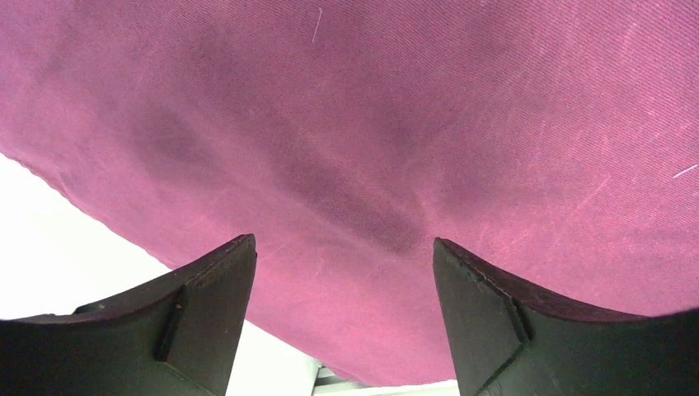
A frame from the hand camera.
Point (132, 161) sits 17.7 cm from the camera.
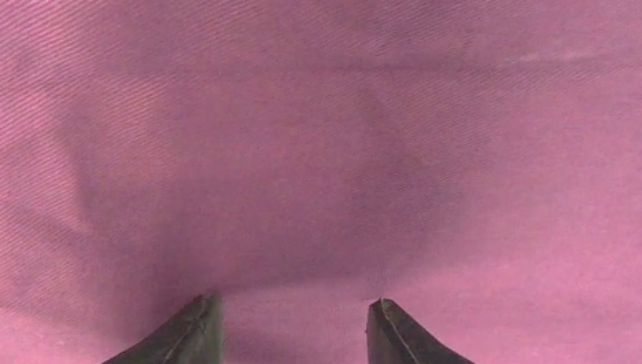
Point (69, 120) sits 11.2 cm from the camera.
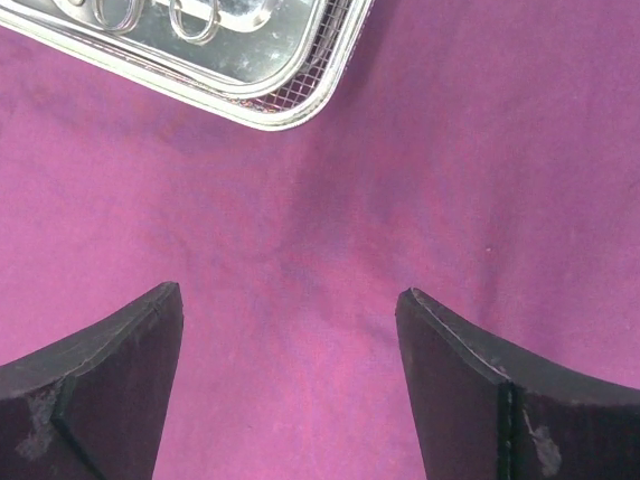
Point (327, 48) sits 18.4 cm from the camera.
